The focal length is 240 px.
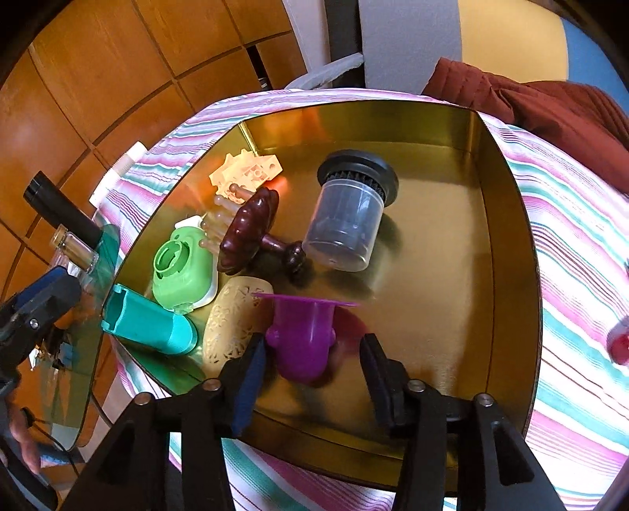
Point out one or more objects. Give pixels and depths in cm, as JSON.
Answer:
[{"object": "small purple plastic flanged cup", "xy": [305, 334], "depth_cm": 10.8}, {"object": "shiny gold metal tray", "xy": [507, 252], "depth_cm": 10.7}]

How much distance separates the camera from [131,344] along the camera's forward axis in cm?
12.9

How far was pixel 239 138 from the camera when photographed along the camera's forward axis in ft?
0.839

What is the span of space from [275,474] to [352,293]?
0.123 m

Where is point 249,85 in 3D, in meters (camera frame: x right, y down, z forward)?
(-0.291, -0.864, 0.824)

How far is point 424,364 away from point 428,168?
17.3 centimetres

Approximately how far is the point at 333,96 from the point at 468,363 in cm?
43.4

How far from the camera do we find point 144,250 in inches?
7.11

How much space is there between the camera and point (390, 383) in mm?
77

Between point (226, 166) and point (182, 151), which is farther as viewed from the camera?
point (182, 151)

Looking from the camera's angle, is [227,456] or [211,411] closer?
[211,411]

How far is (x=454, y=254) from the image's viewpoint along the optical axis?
14.4cm

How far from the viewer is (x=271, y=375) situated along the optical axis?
0.452 feet

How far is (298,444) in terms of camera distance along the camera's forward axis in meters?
0.087

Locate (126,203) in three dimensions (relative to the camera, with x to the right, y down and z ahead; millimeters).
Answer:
(-372, -143, 361)

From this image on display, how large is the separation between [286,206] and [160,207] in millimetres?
121

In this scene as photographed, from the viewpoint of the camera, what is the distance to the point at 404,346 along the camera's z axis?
12.6 centimetres
